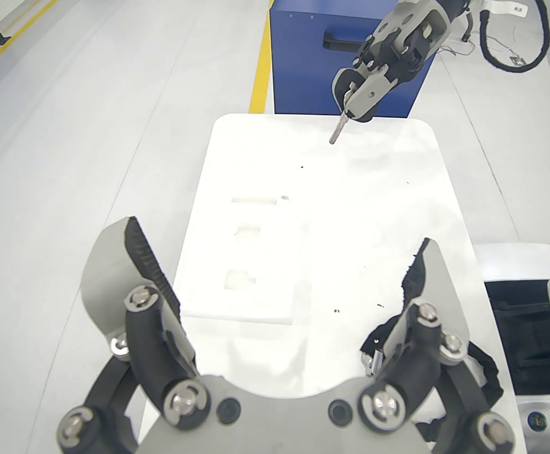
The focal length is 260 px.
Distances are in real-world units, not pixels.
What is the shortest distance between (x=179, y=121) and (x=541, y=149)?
2.217 m

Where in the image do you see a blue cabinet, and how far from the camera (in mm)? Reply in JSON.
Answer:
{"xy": [308, 42], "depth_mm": 634}

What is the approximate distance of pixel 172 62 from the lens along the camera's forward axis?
1926 mm

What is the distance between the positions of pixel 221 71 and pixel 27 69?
5.312ft

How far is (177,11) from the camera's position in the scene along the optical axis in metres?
2.334

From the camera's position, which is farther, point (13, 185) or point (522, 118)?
point (522, 118)

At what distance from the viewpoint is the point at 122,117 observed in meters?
1.654

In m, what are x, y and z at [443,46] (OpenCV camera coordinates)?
(1.351, -1.450, 1.969)

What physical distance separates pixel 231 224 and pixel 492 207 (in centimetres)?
140.0

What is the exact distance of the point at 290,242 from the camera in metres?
0.507

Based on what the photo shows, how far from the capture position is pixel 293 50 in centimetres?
65.9

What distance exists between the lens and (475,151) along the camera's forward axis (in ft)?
4.730

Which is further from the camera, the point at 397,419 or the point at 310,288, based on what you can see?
the point at 310,288

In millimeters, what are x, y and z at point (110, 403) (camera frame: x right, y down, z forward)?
(-47, 51, 73)

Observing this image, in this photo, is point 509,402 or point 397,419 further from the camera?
point 509,402

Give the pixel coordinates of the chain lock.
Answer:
[485, 371]

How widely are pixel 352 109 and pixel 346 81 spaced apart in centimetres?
3.6

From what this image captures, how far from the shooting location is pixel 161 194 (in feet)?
4.433

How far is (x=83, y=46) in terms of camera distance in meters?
2.115
